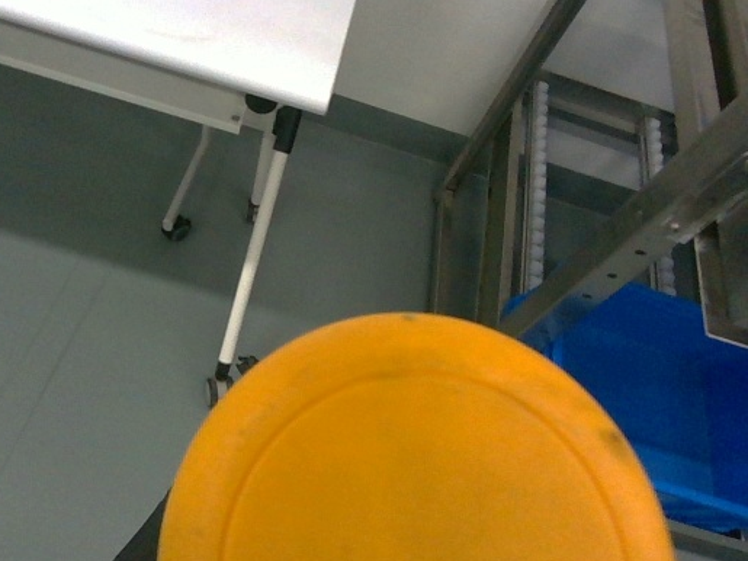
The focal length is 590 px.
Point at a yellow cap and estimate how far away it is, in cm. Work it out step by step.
Position in the image: (407, 458)
Edges: (185, 458), (635, 458)
Apparent span = 635 - 185 = 450 px
Real span ≈ 6.0 cm
Depth = focal length * real span / apparent span = 590 * 6.0 / 450 = 7.9 cm
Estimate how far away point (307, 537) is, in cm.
7.3
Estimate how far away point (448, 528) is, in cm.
7.2
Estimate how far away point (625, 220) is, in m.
0.66
